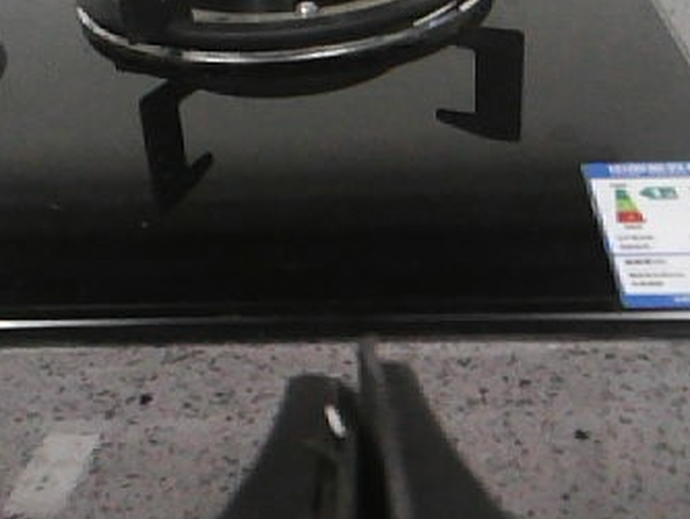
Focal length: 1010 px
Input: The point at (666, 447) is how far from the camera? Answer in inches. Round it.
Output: 8
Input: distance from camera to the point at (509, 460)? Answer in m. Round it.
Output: 0.21
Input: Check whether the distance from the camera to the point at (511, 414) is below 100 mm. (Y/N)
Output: N.
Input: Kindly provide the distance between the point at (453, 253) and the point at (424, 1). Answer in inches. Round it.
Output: 6
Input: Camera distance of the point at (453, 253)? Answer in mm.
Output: 255
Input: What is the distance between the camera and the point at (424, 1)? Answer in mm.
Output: 375
